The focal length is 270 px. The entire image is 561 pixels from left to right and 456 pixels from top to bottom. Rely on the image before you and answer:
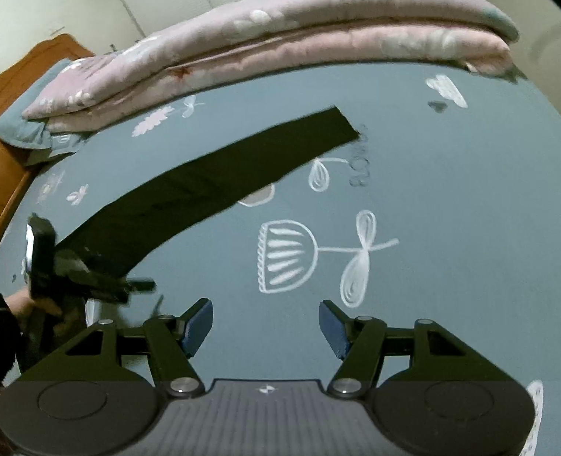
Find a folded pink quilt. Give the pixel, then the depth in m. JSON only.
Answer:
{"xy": [276, 36], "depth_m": 0.576}

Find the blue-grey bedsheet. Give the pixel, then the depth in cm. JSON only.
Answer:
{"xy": [461, 210], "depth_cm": 29.8}

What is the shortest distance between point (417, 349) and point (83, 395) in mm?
92

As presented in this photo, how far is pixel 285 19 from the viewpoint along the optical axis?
1.746 ft

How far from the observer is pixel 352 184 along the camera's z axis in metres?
0.368

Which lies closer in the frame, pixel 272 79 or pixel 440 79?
pixel 440 79

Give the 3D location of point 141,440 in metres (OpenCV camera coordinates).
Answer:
(-0.026, 0.039, 0.035)

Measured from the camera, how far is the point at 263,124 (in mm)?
516

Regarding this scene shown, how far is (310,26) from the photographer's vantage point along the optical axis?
54.5 centimetres

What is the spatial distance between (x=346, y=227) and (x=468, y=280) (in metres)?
0.163

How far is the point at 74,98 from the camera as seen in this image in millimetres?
757

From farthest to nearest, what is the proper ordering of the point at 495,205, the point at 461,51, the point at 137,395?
1. the point at 461,51
2. the point at 495,205
3. the point at 137,395

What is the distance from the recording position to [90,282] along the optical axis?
0.258 metres

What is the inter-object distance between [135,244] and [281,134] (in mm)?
320

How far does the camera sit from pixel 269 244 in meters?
0.353

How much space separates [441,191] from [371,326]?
1.008ft

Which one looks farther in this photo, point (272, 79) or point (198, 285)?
point (272, 79)

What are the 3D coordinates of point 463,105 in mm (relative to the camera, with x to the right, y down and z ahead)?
(350, -238, 403)

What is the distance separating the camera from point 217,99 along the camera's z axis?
2.137 feet
